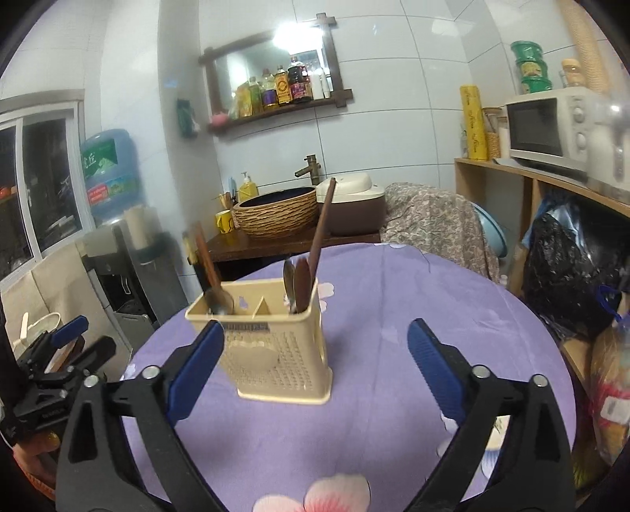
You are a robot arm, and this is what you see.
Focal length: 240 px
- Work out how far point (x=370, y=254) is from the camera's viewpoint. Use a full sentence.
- In camera coordinates, point (x=370, y=254) has a depth of 608 millimeters.
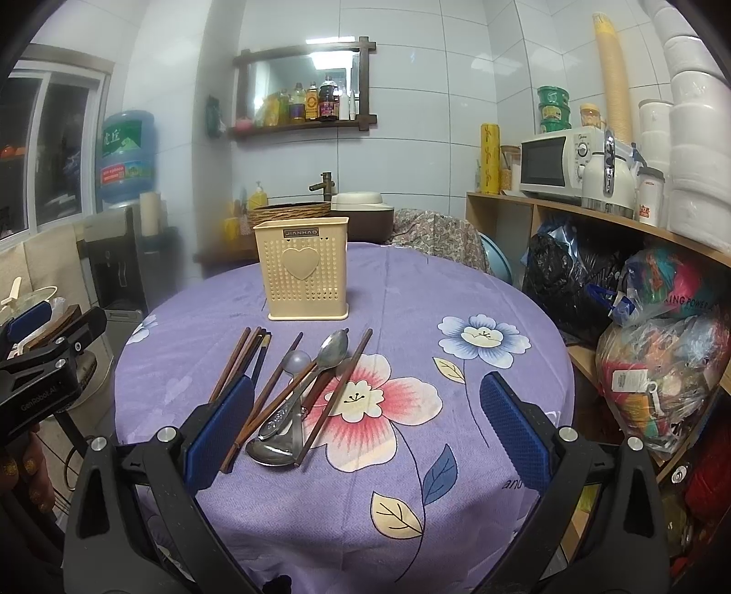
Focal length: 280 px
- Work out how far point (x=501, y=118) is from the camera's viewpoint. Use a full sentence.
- In camera coordinates, point (x=501, y=118) has a depth of 1196 millimeters.
